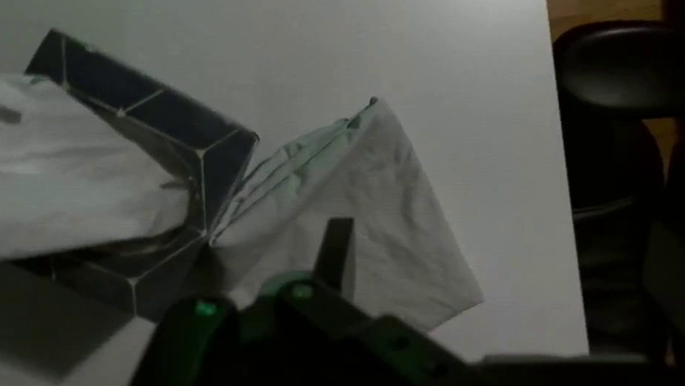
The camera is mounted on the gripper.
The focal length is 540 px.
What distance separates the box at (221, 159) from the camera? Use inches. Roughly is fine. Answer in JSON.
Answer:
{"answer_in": 12}
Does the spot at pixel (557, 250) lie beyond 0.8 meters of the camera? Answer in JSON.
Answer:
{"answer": false}
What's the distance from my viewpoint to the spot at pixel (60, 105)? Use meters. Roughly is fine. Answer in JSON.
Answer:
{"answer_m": 0.27}
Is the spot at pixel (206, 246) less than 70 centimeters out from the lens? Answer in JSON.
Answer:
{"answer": true}
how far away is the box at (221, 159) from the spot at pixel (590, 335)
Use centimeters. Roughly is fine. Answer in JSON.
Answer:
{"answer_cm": 75}
